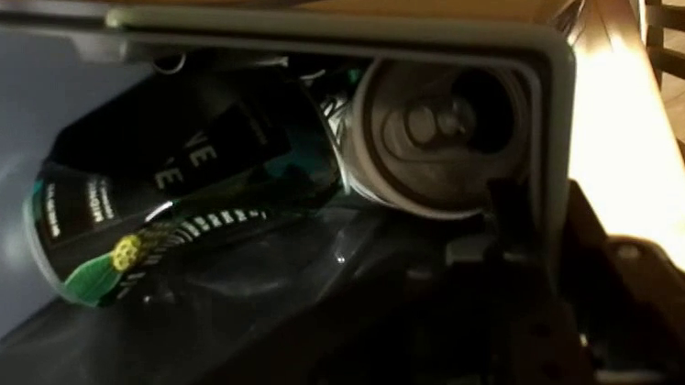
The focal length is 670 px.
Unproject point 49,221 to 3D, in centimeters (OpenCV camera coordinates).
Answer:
(-10.8, 1.0, 26.4)

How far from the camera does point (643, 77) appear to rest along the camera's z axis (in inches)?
21.09

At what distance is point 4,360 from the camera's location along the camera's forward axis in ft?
0.906

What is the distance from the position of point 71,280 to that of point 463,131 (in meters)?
0.160

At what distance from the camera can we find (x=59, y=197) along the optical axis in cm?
26.6

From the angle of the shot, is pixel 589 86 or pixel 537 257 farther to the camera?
pixel 589 86

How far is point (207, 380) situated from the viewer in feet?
0.319

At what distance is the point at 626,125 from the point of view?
55.0 centimetres

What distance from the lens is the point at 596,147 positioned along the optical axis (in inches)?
22.12

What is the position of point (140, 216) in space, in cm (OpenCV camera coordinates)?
(-7.5, 0.9, 26.3)

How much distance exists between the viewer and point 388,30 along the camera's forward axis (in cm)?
13.9

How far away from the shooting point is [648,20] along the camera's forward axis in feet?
2.136

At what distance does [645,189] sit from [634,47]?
124 millimetres

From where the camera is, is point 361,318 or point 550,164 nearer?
point 361,318

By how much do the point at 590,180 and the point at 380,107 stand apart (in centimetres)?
42.5

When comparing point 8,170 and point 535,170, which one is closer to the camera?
point 535,170

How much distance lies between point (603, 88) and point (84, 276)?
0.438m
